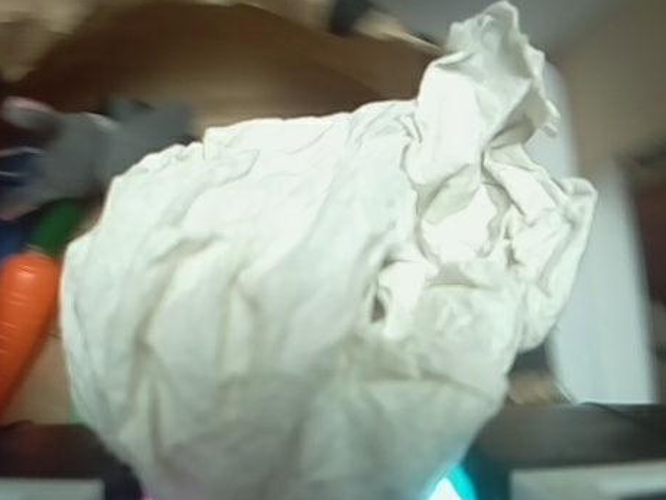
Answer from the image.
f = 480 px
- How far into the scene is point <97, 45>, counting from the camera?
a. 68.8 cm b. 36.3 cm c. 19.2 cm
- c
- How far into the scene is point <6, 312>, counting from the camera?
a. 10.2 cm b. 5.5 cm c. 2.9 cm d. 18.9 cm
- d
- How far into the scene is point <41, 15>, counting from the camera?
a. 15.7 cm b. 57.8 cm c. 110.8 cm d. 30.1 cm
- a
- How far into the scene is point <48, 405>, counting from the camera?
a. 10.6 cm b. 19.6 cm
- b
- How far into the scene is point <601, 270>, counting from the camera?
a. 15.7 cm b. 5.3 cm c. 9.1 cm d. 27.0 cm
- d
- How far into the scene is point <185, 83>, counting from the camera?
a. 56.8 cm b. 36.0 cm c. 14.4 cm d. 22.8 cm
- d
